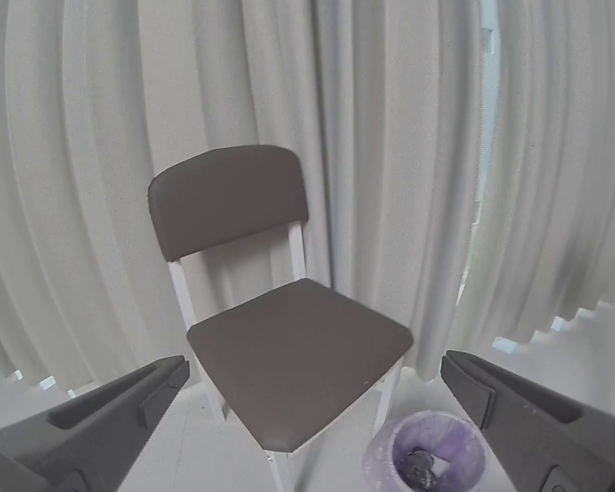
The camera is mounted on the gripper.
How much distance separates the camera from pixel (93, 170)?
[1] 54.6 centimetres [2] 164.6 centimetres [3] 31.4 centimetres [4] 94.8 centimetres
1
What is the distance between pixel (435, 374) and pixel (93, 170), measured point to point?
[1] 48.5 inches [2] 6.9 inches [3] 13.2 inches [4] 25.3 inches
1
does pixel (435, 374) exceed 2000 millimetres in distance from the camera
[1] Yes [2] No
2
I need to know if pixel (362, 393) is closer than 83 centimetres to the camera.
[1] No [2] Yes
2
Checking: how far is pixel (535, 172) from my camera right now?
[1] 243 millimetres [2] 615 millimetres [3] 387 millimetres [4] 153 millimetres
2
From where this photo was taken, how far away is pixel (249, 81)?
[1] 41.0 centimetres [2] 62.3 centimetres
2
